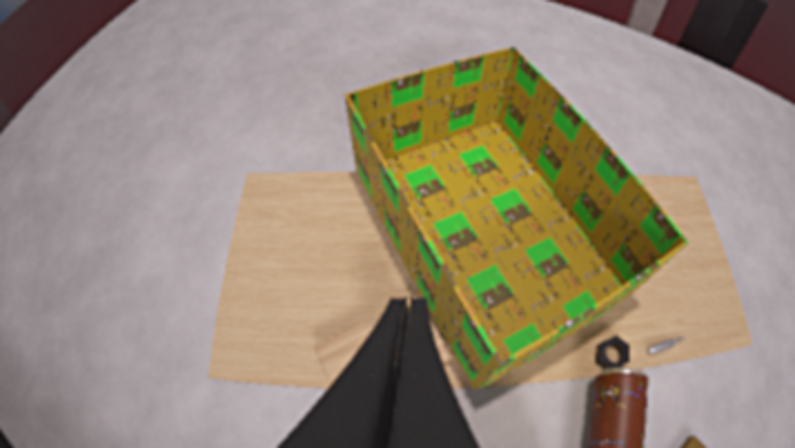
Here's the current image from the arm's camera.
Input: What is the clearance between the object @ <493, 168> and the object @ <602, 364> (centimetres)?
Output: approx. 2 cm
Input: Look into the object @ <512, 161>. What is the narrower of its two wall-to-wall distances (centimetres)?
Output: approx. 19 cm
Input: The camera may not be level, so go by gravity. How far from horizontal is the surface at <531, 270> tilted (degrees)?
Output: approx. 0°
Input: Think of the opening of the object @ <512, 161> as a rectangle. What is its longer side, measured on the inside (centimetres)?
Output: approx. 28 cm
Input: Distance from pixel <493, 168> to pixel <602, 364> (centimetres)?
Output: approx. 26 cm
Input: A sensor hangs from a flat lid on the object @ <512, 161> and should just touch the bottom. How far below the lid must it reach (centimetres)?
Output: approx. 12 cm
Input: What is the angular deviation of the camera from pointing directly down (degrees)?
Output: approx. 30°
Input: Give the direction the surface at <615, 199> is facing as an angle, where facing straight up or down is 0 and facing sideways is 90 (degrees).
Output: approx. 90°
